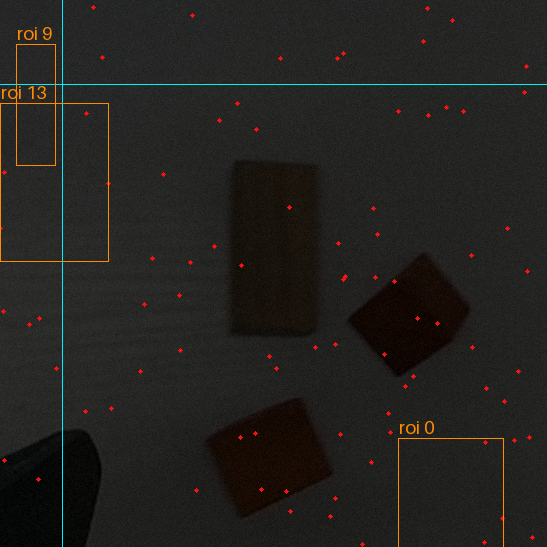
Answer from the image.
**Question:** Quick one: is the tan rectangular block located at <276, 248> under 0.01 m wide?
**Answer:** No.

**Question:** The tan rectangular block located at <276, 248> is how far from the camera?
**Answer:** 0.291 m.

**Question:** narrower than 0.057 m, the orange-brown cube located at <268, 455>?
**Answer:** Yes.

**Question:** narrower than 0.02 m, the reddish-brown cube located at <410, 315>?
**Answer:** No.

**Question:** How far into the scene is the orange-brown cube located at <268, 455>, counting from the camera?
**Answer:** 0.284 m.

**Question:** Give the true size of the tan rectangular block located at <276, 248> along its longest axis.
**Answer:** 0.060 m.

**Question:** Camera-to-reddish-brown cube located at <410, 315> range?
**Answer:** 0.302 m.

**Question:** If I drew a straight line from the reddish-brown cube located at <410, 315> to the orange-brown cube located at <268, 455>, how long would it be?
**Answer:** 0.070 m.

